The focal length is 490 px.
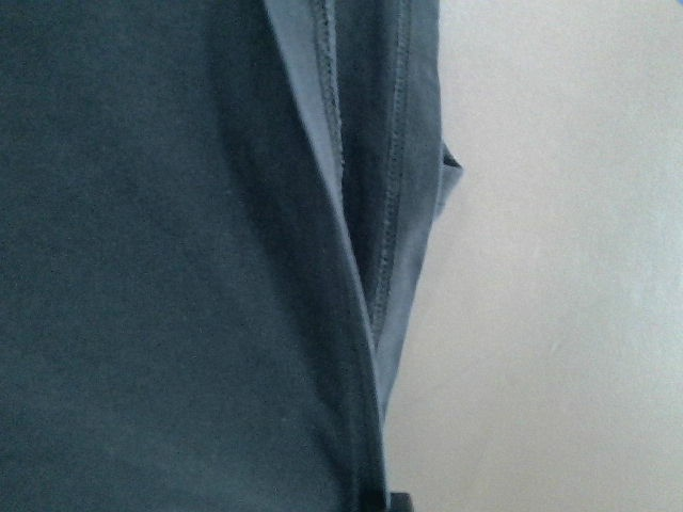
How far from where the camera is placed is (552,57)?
0.224 m

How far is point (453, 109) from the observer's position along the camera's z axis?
0.678 ft

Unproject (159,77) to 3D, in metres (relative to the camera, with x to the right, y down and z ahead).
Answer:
(-0.060, -0.058, 0.160)

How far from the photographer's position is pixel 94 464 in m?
0.153

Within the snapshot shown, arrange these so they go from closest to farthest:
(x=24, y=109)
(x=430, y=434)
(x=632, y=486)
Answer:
(x=24, y=109), (x=430, y=434), (x=632, y=486)

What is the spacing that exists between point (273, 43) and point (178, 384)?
0.117 metres

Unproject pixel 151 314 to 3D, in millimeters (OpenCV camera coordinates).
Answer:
(-62, 19, 160)

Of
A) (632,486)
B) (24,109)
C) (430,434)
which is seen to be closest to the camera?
(24,109)

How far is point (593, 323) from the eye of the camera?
23.8 cm

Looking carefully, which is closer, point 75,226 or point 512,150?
point 75,226

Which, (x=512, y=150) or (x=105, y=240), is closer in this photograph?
(x=105, y=240)

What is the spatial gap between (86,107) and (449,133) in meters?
0.136

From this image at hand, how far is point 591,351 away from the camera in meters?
0.238

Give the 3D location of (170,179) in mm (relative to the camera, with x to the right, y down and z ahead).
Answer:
(-56, -24, 161)

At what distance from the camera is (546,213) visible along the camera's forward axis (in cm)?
22.6

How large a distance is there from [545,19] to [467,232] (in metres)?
0.104

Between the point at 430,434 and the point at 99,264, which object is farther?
the point at 430,434

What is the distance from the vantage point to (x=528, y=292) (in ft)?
0.735

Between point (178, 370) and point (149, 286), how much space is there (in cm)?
2.9

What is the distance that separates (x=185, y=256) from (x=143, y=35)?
72 millimetres

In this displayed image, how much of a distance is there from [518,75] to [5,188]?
0.201 m

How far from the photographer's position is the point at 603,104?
236mm

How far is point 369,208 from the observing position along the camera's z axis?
179 millimetres
